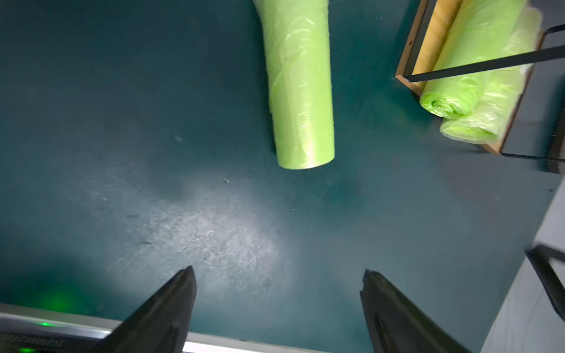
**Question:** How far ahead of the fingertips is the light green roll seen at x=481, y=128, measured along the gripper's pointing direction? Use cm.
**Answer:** 16 cm

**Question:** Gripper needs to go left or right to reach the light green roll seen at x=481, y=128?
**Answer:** Right

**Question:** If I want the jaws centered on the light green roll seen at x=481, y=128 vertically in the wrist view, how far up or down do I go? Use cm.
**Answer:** 3 cm up

